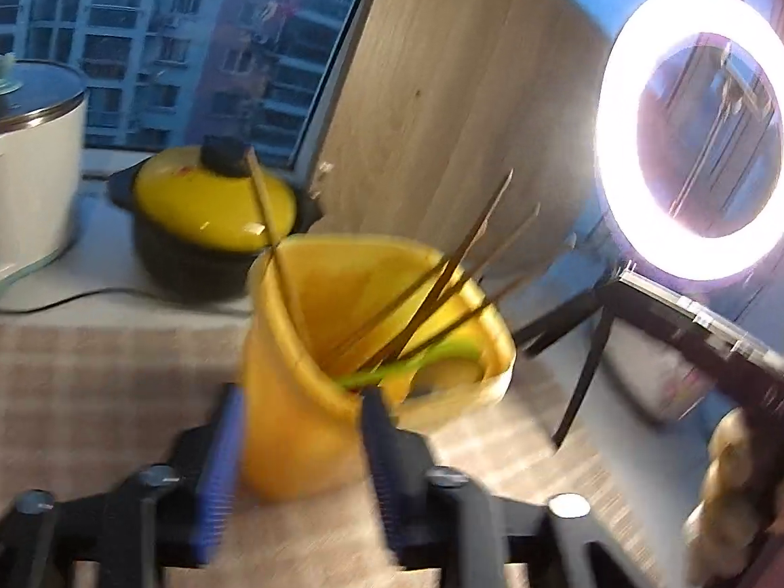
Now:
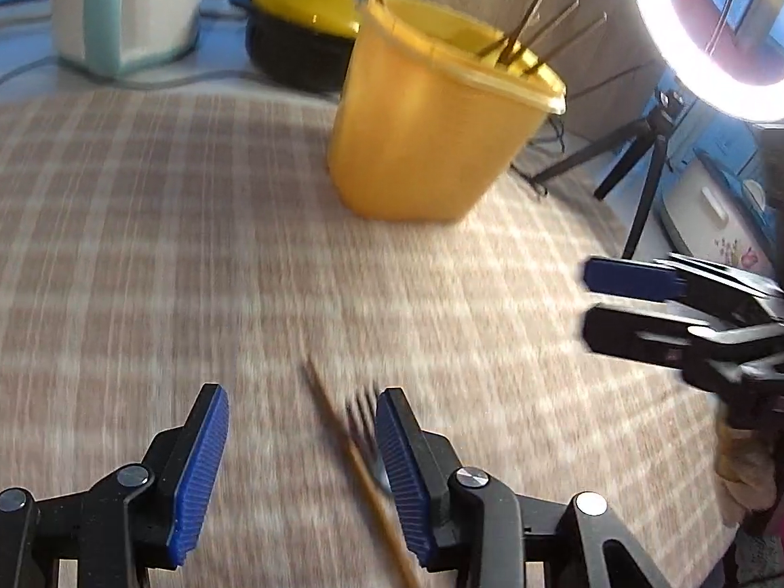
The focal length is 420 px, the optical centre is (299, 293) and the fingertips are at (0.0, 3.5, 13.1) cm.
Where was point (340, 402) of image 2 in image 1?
out of view
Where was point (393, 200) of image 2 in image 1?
[302, 480]
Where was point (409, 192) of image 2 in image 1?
[321, 467]
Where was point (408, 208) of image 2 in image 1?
[320, 483]
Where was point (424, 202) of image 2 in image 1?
[337, 470]
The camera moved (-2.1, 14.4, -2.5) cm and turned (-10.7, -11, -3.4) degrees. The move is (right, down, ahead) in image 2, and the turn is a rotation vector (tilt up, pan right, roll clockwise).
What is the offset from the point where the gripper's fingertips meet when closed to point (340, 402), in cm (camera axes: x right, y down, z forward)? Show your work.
Same point in image 1: out of view, so can't triangulate
Estimated depth ~ 21.8 cm
Right of the camera ~ 2.2 cm
Down from the camera ~ 5.8 cm
Offset = (right, down, depth) - fingertips = (2.2, 5.8, 21.8) - (0.0, 3.5, 13.1) = (2.2, 2.3, 8.7) cm
Between the fingers? no
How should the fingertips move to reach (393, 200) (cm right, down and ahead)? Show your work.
Same point in image 1: (302, 480)
Lens distortion: too large to triangulate
Estimated depth ~ 28.7 cm
Right of the camera ~ 6.6 cm
Down from the camera ~ -6.6 cm
Offset = (right, down, depth) - fingertips = (6.6, -6.6, 28.7) - (0.0, 3.5, 13.1) = (6.6, -10.1, 15.6) cm
Between the fingers? no
